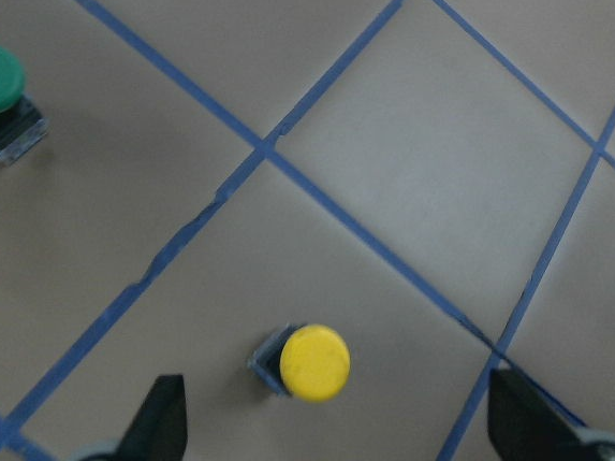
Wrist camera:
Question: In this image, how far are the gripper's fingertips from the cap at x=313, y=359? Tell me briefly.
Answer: The cap at x=313, y=359 is 11 cm away.

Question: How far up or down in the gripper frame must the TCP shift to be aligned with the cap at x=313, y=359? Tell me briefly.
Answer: It's 4 cm down.

